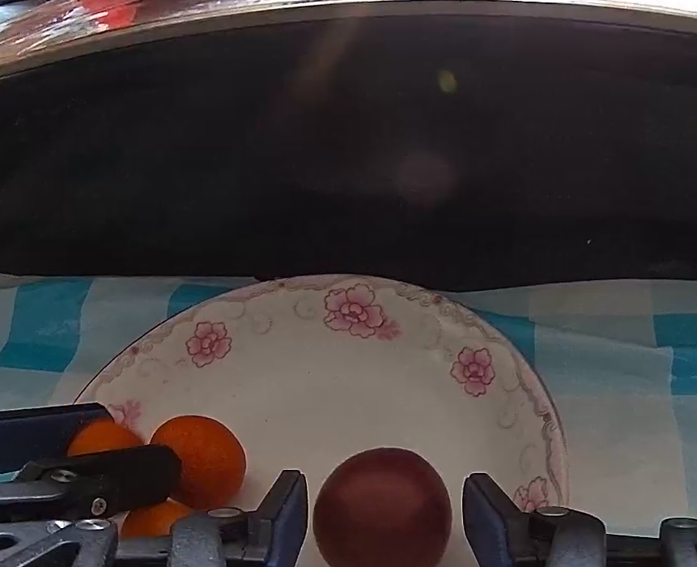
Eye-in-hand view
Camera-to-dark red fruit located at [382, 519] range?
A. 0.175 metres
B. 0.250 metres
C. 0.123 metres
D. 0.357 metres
C
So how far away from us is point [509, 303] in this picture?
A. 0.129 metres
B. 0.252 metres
B
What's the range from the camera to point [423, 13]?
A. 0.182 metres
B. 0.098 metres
A
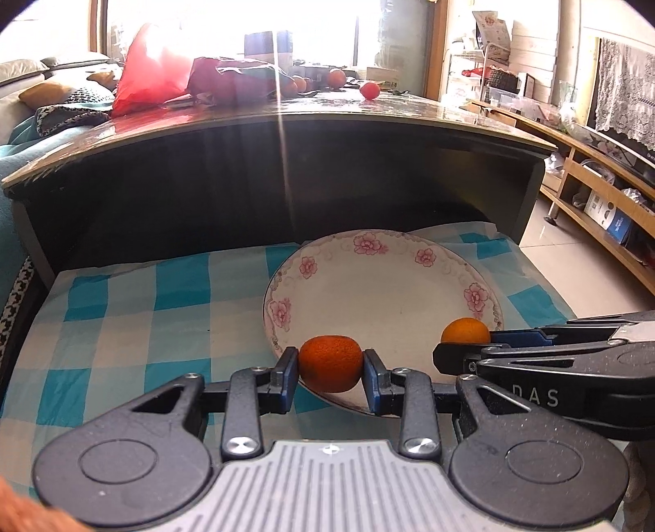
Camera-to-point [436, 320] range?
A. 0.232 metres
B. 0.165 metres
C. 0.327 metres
A
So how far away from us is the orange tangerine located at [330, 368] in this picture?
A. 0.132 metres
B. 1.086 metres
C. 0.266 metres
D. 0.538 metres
A
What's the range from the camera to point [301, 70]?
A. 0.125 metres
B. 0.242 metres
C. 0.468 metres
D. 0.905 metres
C
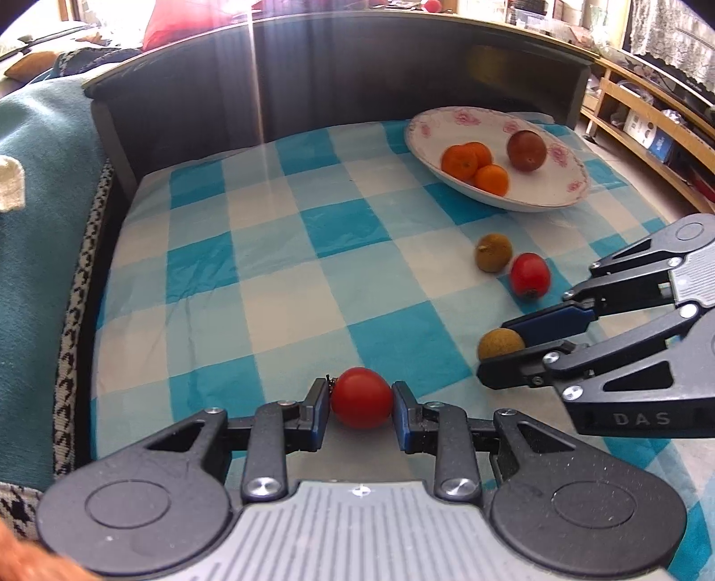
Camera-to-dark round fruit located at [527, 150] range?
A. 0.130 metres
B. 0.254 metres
B
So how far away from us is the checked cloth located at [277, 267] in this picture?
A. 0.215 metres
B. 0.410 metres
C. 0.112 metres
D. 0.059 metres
A
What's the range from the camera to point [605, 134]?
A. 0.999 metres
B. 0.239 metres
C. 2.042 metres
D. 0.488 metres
A
